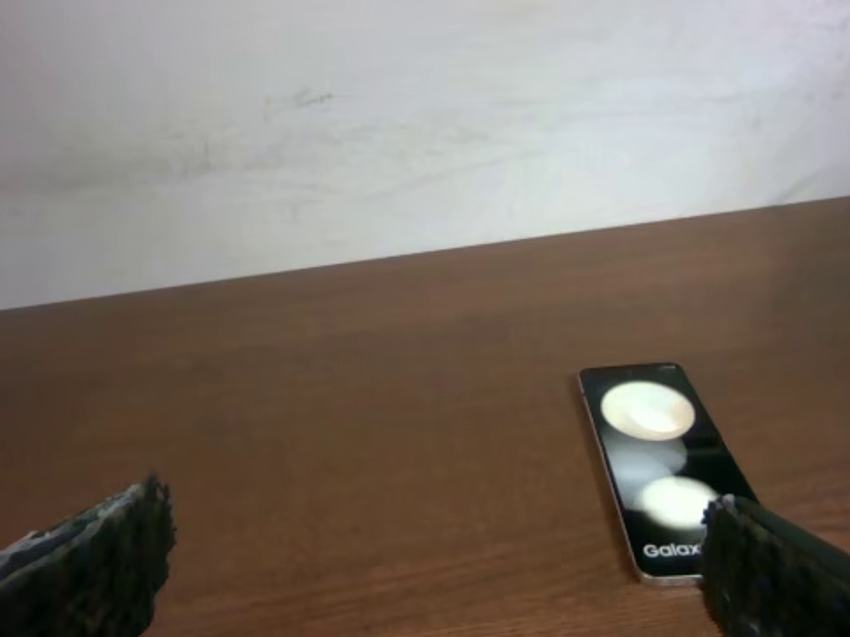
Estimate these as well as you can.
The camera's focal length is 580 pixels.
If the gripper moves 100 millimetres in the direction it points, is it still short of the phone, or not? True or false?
true
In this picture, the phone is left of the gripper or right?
right
